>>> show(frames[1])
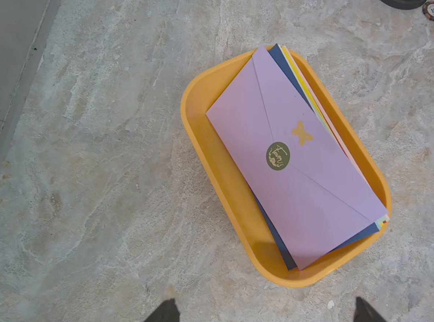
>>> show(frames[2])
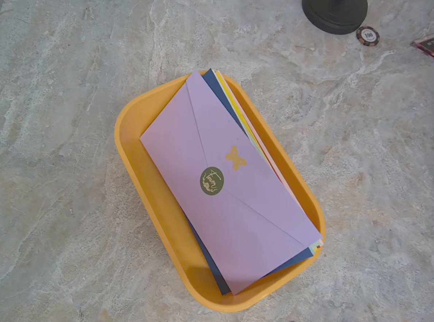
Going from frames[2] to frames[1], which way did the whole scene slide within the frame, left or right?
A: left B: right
B

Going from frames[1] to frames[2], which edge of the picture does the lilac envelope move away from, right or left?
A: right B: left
A

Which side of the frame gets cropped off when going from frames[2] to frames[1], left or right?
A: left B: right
B

